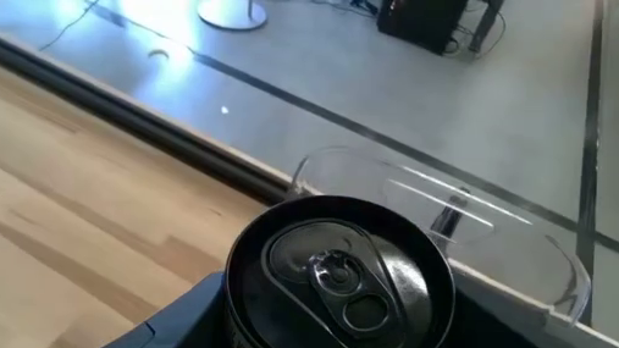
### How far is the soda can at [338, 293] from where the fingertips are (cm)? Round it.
3

